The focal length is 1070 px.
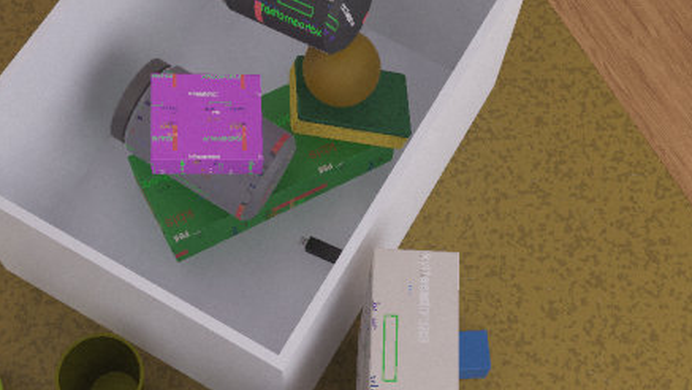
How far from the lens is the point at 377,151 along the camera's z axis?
0.99m

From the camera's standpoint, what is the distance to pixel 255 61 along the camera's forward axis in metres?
1.07

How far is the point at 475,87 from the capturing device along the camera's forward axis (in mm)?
936

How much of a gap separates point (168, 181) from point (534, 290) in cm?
34.8

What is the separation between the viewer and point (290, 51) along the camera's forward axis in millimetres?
1072

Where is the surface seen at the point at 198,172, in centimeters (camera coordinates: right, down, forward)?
(-11.8, -1.8, 85.3)

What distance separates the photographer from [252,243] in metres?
0.99

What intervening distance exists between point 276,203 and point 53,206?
0.679 feet

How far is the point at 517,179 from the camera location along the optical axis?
1.03 meters

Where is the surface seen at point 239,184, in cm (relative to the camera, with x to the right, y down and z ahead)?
(-8.7, -0.8, 87.5)

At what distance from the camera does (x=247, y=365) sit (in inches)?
30.11

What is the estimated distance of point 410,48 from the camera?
3.527 feet
